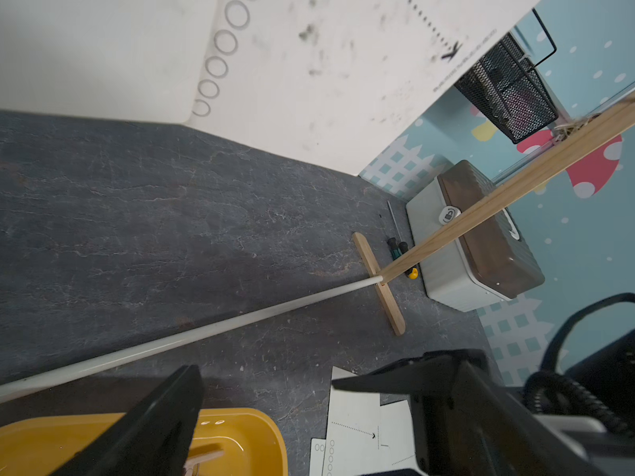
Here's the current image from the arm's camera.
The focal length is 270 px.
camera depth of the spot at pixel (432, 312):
656 mm
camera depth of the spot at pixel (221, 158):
498 mm
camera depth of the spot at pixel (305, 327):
432 mm
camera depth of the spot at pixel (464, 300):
664 mm
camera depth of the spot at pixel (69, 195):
329 mm
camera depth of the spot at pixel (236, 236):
436 mm
